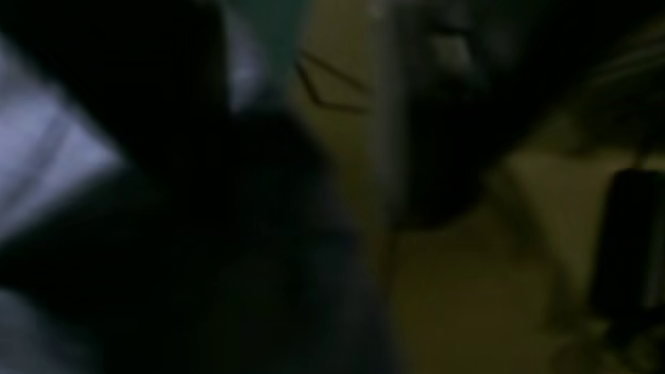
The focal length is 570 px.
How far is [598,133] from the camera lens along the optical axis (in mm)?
918

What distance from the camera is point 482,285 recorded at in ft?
3.002

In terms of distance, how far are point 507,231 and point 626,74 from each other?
31.3 cm

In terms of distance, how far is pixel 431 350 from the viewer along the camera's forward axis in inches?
35.94

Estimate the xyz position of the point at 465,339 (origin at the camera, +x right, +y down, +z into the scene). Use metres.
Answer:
(0.202, 0.230, 0.887)

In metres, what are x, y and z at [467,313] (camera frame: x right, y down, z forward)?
(0.211, 0.197, 0.905)

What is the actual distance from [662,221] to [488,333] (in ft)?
0.928

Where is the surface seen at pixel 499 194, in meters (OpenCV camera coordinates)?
(0.287, 0.012, 0.981)

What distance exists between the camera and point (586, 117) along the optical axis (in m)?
0.944

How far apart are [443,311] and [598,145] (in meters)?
0.360

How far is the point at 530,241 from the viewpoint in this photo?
0.903 metres

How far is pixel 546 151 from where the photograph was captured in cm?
96.5

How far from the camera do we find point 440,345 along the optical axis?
0.910m

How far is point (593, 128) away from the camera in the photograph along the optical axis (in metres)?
0.927

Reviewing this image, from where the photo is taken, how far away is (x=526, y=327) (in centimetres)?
84.3
